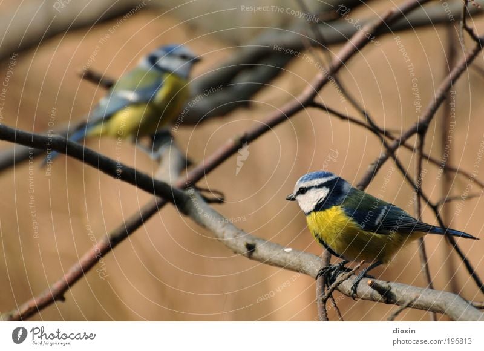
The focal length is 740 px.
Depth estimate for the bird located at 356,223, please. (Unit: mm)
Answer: 421 mm
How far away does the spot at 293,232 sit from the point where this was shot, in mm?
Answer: 465 mm
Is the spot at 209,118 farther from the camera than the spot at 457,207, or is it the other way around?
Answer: the spot at 209,118
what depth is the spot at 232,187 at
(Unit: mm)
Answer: 474 mm
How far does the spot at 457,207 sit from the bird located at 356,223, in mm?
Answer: 62 mm
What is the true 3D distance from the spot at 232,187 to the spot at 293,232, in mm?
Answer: 48 mm
